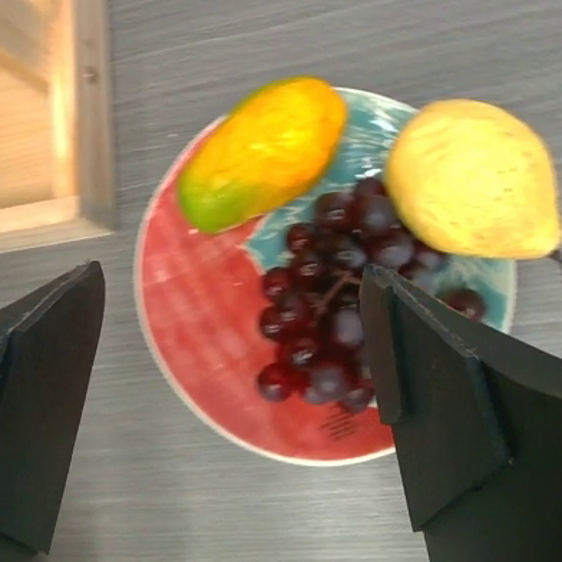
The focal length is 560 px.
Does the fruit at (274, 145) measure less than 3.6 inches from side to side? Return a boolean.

True

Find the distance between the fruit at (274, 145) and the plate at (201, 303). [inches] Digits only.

4.5

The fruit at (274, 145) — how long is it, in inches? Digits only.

4.2

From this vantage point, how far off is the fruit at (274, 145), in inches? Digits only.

11.4

